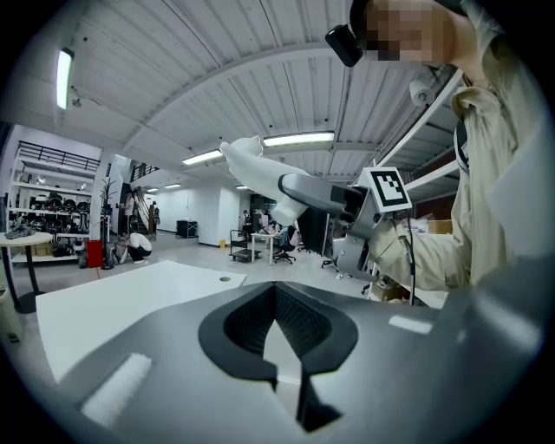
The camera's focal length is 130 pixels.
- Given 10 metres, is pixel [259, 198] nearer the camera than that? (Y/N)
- Y.
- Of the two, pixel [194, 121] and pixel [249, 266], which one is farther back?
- Pixel [249, 266].
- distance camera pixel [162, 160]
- Approximately 3.05 metres.
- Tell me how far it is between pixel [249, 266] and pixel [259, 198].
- Approximately 2.73 metres.
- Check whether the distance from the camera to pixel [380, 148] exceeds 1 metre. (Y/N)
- Y.
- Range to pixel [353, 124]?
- Approximately 1.86 metres.
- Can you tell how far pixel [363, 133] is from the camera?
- Approximately 2.01 metres.
